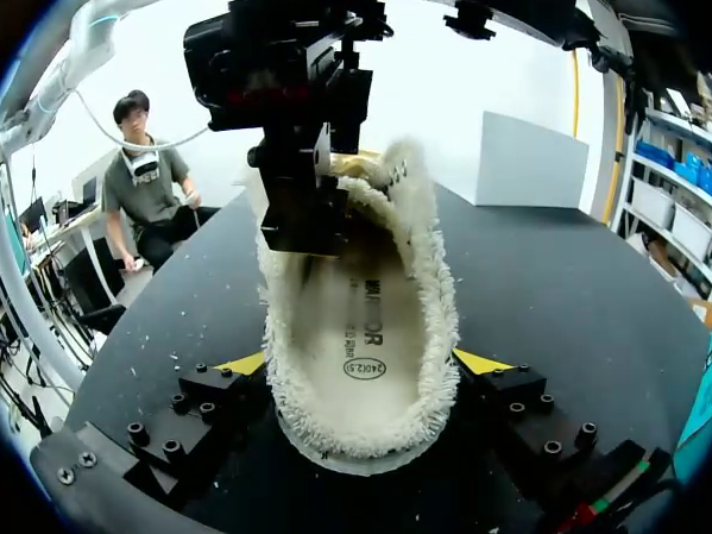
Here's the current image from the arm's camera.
**Question:** What depth does the camera see pixel (436, 90) at?
**Answer:** Maybe 1231 mm.

**Question:** Report the depth value at pixel (277, 224).
**Answer:** Maybe 87 mm.

**Question:** What's the distance from my viewpoint to pixel (454, 80)?
**Answer:** 1180 mm, roughly.

**Question:** What's the difference between how far pixel (461, 195) is and how far pixel (489, 242) is from the camera?
**Answer:** About 125 mm further away.

